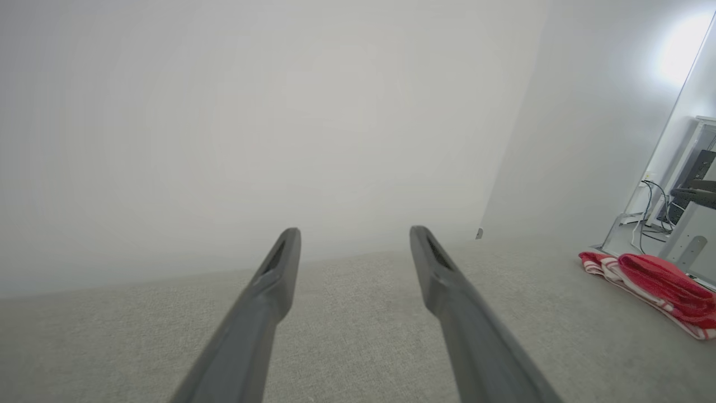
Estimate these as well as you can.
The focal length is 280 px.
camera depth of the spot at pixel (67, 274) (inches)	14.1
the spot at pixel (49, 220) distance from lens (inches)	13.0
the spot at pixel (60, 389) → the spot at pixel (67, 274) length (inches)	9.8
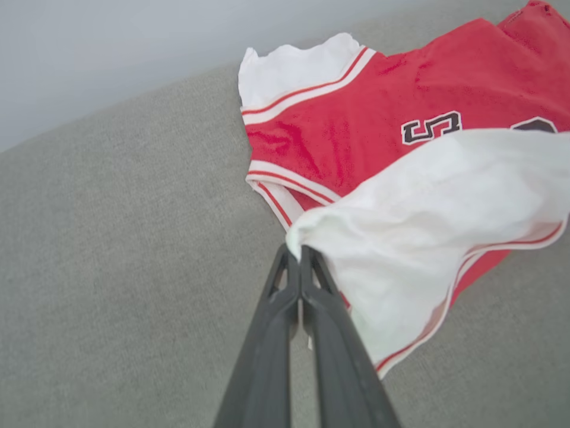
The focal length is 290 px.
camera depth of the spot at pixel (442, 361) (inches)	8.2
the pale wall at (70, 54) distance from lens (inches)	14.8
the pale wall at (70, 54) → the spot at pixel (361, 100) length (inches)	14.8
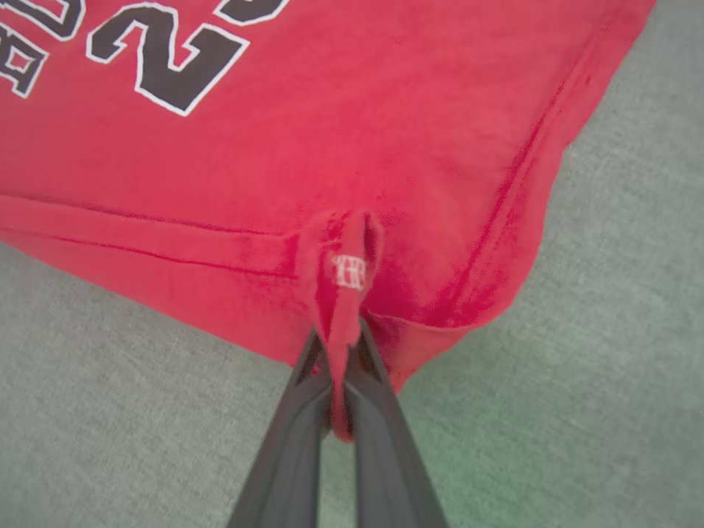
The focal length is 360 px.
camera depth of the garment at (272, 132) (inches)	5.6
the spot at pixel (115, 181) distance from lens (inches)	5.6
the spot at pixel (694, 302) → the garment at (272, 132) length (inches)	6.6
